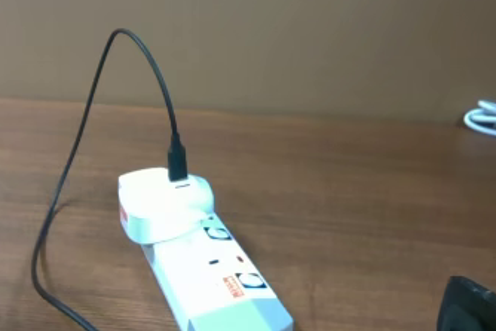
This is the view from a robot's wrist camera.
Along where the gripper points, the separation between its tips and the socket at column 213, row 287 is 0.172 m.
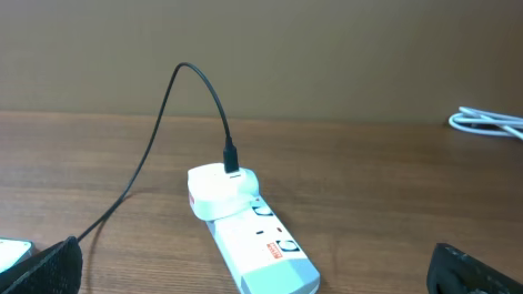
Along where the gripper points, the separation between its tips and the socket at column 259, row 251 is 0.172 m.
